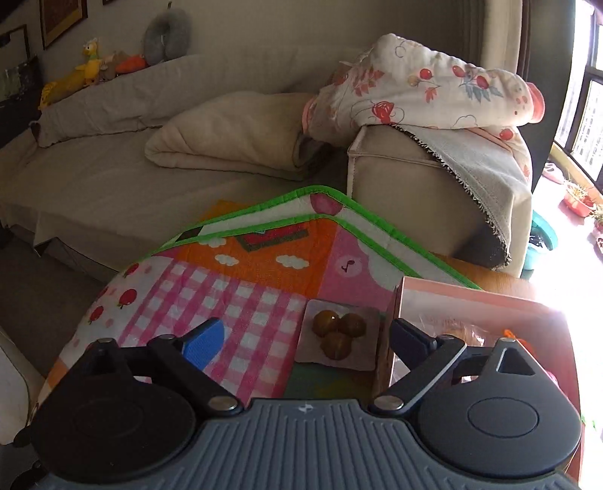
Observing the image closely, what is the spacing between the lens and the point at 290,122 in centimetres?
56.1

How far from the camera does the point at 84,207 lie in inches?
24.43

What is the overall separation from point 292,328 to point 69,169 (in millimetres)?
1190

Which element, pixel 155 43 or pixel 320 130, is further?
pixel 155 43

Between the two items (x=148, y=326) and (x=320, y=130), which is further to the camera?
(x=320, y=130)

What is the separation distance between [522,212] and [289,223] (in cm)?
30.9

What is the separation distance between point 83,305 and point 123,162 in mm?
595

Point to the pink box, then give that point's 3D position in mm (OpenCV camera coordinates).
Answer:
(475,298), at (162, 43, 231)

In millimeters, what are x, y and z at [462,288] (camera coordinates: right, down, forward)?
(144, 32, 229)

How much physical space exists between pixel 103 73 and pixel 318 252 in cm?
154.8

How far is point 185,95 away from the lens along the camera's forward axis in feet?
2.975

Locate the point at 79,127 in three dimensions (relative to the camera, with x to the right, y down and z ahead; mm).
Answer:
(-1318, -737, 1116)

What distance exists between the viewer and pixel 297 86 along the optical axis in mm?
809

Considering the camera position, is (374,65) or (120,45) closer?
(374,65)

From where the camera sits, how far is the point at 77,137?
3.788 feet

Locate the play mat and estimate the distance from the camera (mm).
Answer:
(241, 302), 304 mm

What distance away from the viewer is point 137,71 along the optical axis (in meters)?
0.923

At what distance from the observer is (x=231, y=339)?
0.890 ft

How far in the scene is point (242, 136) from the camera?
546mm
